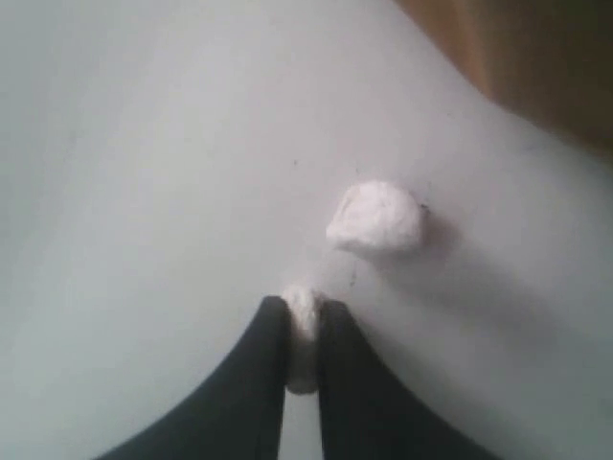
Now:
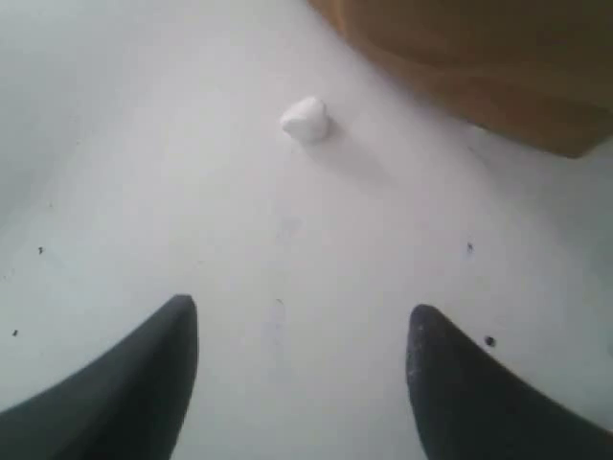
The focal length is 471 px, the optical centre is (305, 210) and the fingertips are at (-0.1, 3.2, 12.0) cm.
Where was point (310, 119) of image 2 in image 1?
[386, 244]
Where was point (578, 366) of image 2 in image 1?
out of view
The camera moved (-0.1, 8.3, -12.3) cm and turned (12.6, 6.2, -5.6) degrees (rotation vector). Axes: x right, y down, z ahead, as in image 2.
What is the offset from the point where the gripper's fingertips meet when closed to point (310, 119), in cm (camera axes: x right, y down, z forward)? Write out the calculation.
Match in image 1: (386, 244)
Lens distortion: small
With the camera's turn undone = (386, 244) rotated by (-12.6, -6.2, 5.6) degrees = (328, 356)
Shift in y = 356 − 119 = 237 px
Pixels from centre = 356 − 210 = 146 px
Depth = (focal length × move down − pixels from centre × move ahead) / shift = (471 × 8.3 − 146 × (-12.3)) / 237 = (3909.3 − (-1795.8)) / 237 = 5705.1 / 237 = 24.1 cm
Right of the camera = (x − centre x) × depth / focal length = (310 − 305) × 24.1 / 471 = 0.3 cm
Down from the camera = (y − centre y) × depth / focal length = (119 − 210) × 24.1 / 471 = -4.7 cm
Offset = (right, down, depth) − fingertips = (0.3, -4.7, 24.1) − (-0.1, 3.2, 12.0) = (0.4, -7.9, 12.1) cm
Is that point where the fingertips would close? no
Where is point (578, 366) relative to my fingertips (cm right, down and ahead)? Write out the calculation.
Match in image 1: out of view, so can't triangulate
Depth by eye ≈ 21.4 cm
Right of the camera = (x − centre x) × depth / focal length = (578 − 305) × 21.4 / 471 = 12.4 cm
Down from the camera = (y − centre y) × depth / focal length = (366 − 210) × 21.4 / 471 = 7.1 cm
Offset = (right, down, depth) − fingertips = (12.4, 7.1, 21.4) − (-0.1, 3.2, 12.0) = (12.5, 3.9, 9.4) cm
Is that point where the fingertips would close? no
